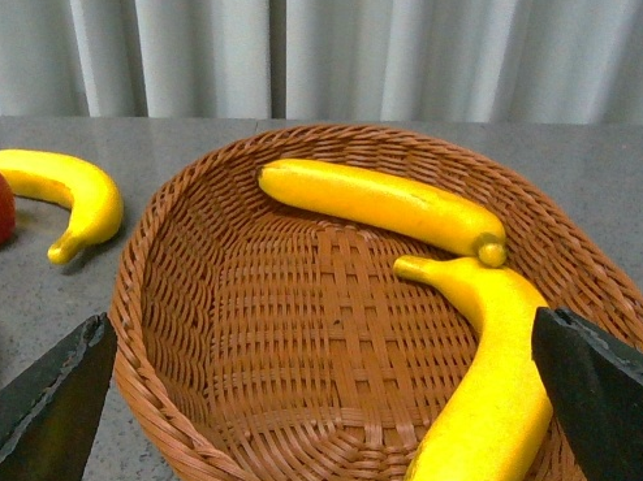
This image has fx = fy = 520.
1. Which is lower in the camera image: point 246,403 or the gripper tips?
Point 246,403 is lower in the camera image.
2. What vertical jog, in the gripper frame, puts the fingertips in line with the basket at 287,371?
In the tool frame, the vertical correction needed to align with the basket at 287,371 is 14 centimetres down.
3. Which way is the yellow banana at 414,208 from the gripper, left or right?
For the yellow banana at 414,208, it's right.
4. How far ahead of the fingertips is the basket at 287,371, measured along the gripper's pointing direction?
About 12 centimetres along the axis.
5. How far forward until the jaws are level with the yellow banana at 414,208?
23 centimetres in the pointing direction.
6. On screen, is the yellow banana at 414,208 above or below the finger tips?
In the photo, the yellow banana at 414,208 is above the finger tips.
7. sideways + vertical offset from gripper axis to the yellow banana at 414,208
It's 9 centimetres to the right and 11 centimetres down in the gripper's frame.
